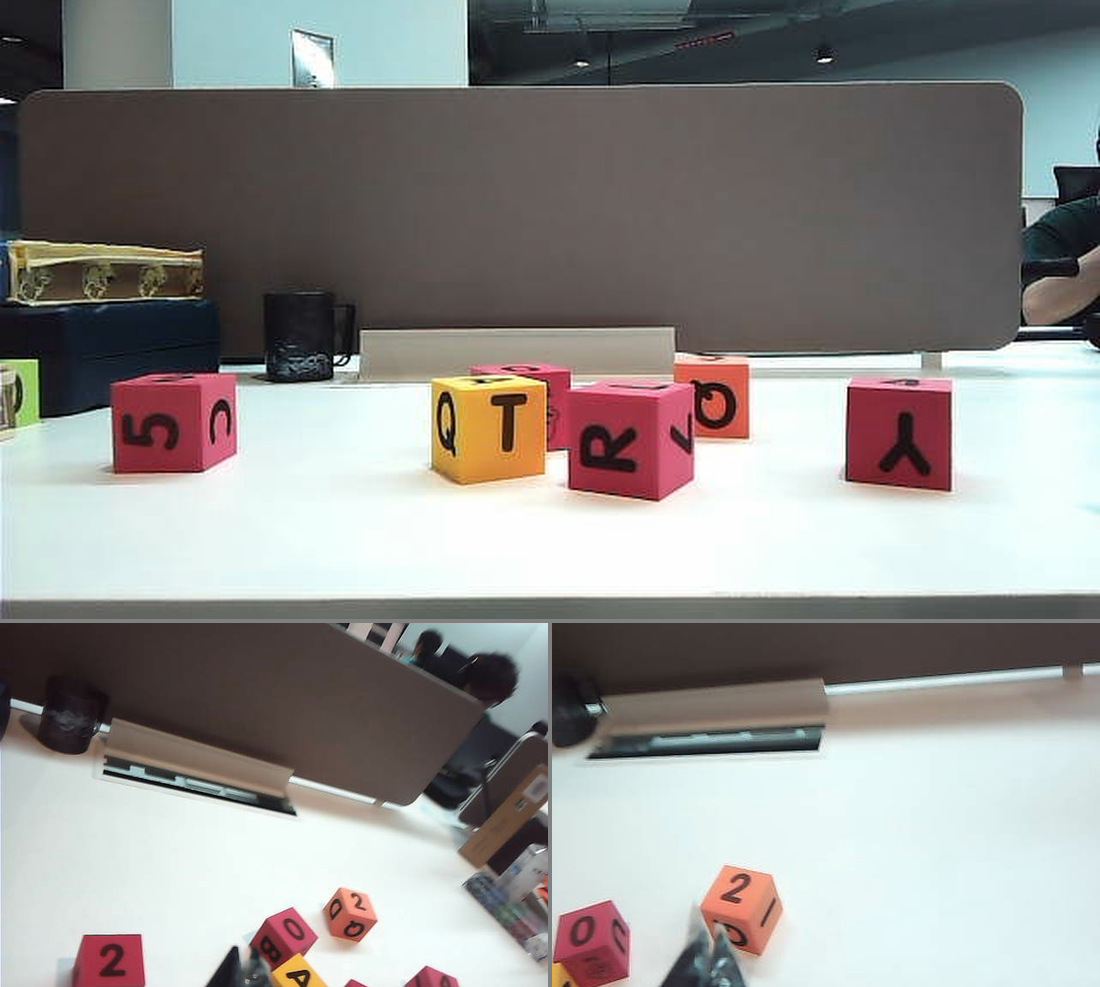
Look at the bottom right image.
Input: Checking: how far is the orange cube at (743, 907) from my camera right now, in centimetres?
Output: Approximately 45.4 centimetres.
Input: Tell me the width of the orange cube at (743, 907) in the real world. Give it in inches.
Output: Approximately 2.8 inches.
